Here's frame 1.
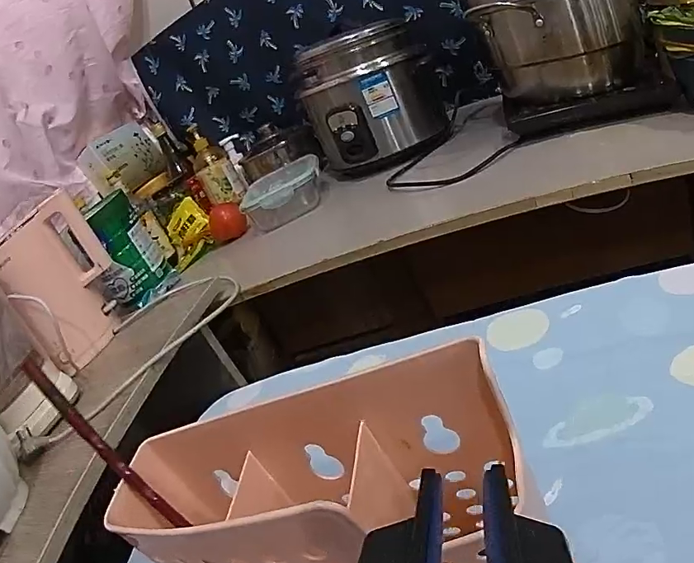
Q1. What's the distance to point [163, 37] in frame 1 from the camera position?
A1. 114.3 centimetres

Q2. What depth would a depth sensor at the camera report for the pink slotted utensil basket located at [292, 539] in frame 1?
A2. 16.1 centimetres

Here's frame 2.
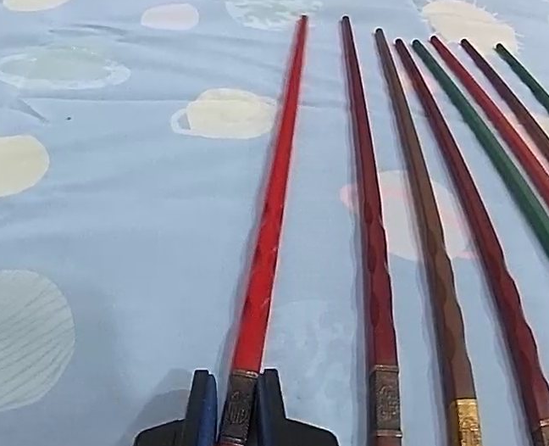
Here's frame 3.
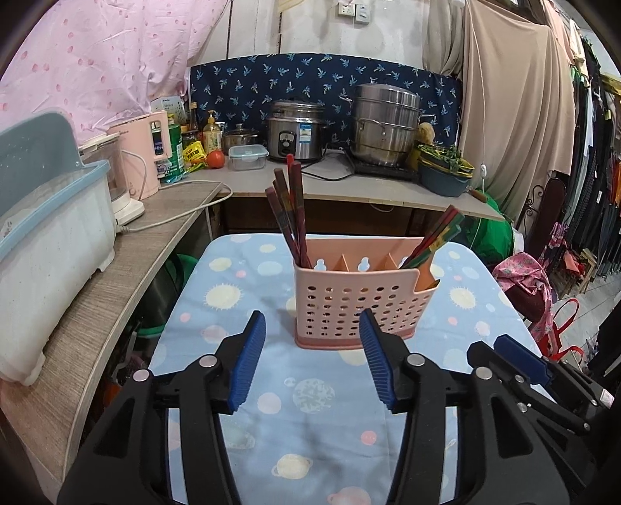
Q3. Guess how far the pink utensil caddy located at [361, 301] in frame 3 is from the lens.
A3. 26.4 centimetres

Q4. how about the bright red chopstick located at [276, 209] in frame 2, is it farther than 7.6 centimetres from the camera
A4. yes

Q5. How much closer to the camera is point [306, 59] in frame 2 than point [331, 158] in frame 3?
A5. 83.5 centimetres

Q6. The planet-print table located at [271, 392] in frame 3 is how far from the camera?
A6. 25.9 centimetres

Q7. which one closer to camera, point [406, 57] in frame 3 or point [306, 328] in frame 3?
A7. point [306, 328] in frame 3

